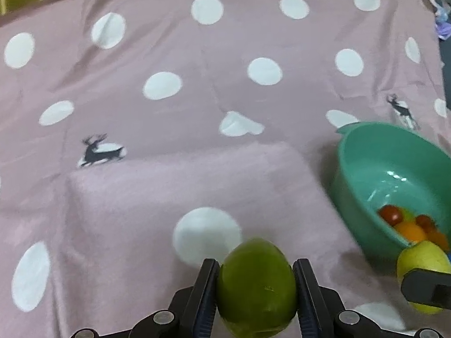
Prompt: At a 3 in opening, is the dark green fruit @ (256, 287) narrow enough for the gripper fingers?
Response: Yep.

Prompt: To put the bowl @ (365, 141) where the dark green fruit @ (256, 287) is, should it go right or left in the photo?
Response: Left.

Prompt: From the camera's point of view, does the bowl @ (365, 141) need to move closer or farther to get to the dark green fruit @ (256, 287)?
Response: Closer.

